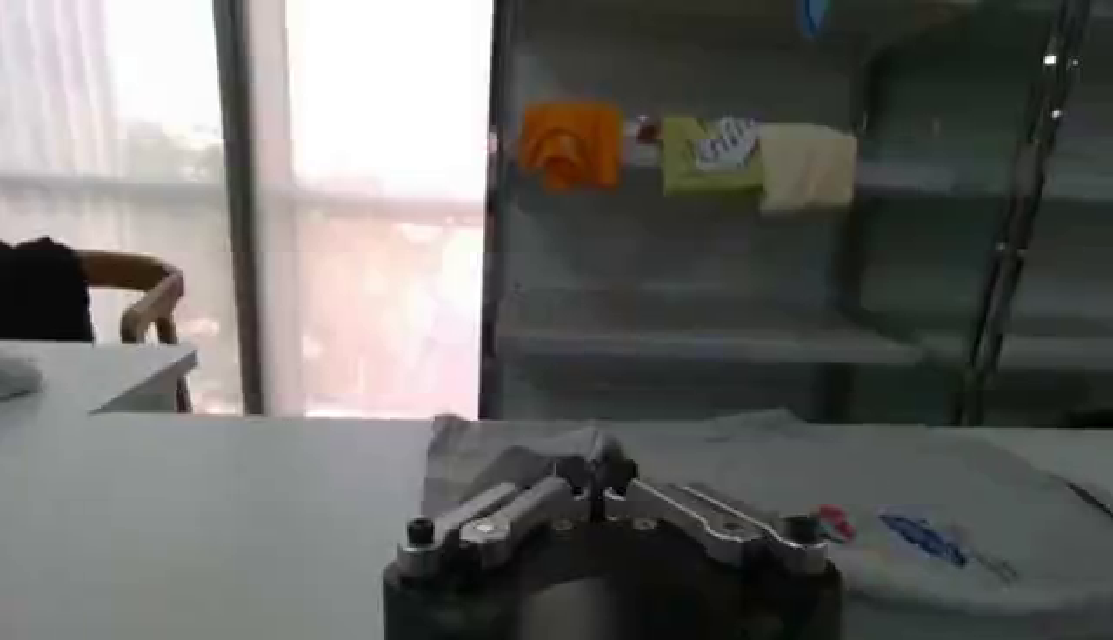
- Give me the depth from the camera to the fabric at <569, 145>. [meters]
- Around 1.011 meters
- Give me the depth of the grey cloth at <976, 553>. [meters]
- Around 0.407 meters
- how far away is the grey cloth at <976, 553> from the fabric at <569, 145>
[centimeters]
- Around 82.3 centimeters
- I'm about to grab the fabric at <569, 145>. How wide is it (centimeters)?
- Around 17.9 centimeters
